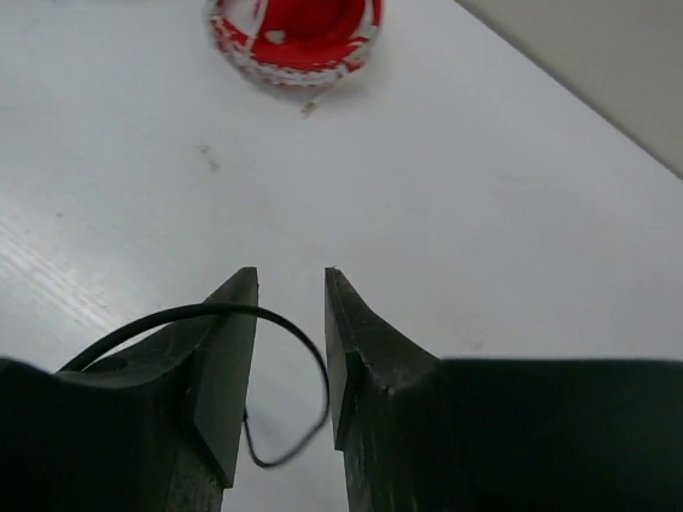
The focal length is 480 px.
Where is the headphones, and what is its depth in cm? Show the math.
Location: (314, 32)
Opposite edges: (205, 9), (381, 9)
Apparent size = 381 - 205 = 176 px
Real size: about 14.3 cm
Depth = focal length * real size / apparent size = 480 * 14.3 / 176 = 39.0 cm
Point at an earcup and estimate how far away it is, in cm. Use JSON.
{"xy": [316, 5], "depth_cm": 36.8}
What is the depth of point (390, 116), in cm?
42.7
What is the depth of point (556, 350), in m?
0.395
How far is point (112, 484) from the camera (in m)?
0.050
